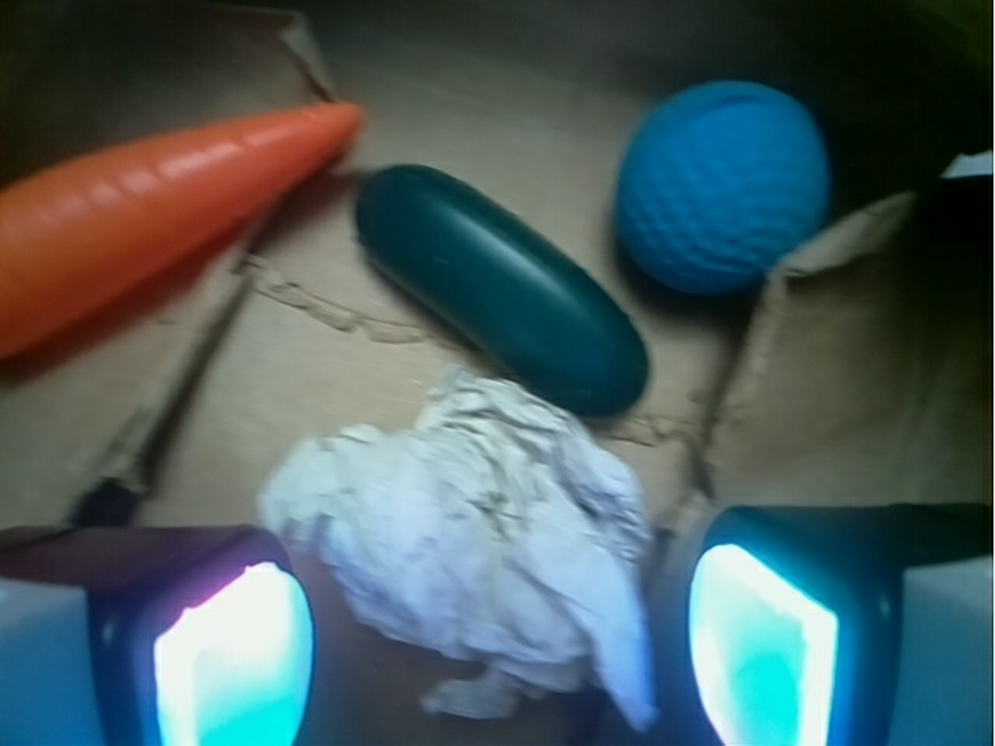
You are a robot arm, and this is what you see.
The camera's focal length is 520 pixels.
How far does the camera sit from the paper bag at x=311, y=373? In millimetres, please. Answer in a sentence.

The distance between the lens and the paper bag at x=311, y=373 is 108 millimeters.

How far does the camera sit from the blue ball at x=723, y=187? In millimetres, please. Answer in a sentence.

The distance between the lens and the blue ball at x=723, y=187 is 83 millimeters.

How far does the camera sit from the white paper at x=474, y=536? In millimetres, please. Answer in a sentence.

The distance between the lens and the white paper at x=474, y=536 is 73 millimeters.

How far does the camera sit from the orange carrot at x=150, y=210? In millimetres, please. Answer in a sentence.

The distance between the lens and the orange carrot at x=150, y=210 is 92 millimeters.

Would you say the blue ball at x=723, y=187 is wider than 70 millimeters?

No

